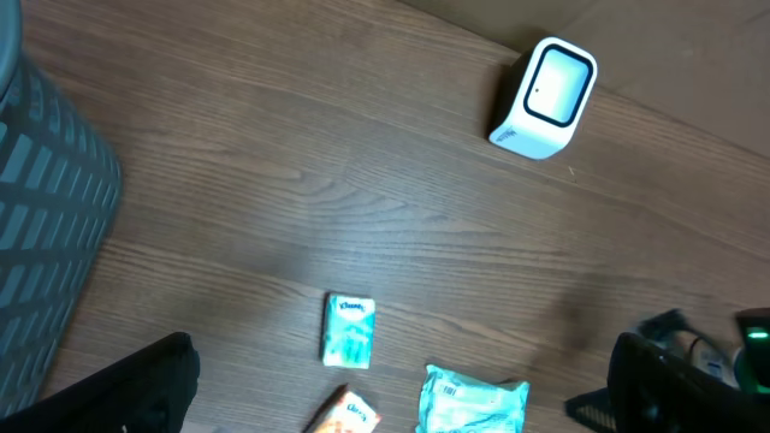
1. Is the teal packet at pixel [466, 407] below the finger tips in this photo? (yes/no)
yes
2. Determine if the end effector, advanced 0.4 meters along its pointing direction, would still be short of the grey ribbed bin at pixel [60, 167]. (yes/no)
no
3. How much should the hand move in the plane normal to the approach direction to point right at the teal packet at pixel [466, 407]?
right by 9.4 centimeters / down by 33.2 centimeters
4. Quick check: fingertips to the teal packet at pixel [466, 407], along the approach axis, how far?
24.5 centimeters
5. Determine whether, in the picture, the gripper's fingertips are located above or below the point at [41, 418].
above
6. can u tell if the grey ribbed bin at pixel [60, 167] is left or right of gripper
left
